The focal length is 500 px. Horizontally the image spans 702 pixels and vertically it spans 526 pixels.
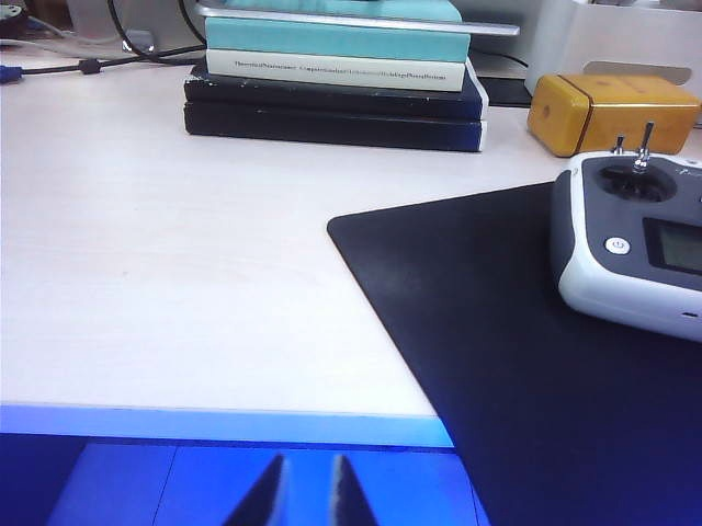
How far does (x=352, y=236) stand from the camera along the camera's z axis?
0.367m

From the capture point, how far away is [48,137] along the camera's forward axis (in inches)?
18.68

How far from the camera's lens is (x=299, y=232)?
1.218ft

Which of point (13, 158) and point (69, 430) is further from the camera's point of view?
point (13, 158)

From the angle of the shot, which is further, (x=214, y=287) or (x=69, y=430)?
(x=214, y=287)

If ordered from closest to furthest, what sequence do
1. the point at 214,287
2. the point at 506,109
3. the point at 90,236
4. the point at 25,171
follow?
1. the point at 214,287
2. the point at 90,236
3. the point at 25,171
4. the point at 506,109

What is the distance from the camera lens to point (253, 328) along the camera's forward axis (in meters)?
0.291

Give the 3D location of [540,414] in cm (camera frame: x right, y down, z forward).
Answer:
(9.0, 7.6, 25.1)

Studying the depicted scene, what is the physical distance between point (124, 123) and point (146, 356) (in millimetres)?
333

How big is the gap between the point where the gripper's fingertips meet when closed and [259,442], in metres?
0.170

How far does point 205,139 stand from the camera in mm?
492

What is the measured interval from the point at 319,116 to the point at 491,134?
7.51 inches

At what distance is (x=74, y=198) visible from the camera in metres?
0.391

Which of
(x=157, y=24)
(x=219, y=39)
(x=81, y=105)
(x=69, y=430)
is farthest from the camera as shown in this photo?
(x=157, y=24)

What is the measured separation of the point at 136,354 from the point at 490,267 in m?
0.229

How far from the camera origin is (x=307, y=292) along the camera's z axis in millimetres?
319

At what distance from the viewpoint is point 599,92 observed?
48.1 centimetres

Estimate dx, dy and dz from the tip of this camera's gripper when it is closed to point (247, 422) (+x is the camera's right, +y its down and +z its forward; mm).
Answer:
(-47, 40, 152)

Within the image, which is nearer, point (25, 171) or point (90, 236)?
point (90, 236)

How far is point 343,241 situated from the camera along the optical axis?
36.0 centimetres

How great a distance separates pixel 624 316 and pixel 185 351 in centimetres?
25.0

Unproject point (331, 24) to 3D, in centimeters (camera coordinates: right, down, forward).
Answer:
(-2.8, -23.1, 48.2)

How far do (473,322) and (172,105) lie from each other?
1.417ft

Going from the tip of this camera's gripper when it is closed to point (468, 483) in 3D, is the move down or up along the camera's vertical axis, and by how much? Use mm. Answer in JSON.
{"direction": "down", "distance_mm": 64}

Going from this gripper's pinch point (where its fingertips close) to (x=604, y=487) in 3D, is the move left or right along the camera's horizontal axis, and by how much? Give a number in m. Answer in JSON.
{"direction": "right", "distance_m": 0.118}

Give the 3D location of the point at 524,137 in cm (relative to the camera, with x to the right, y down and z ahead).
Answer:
(17.7, -13.7, 53.7)

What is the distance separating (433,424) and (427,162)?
292 mm
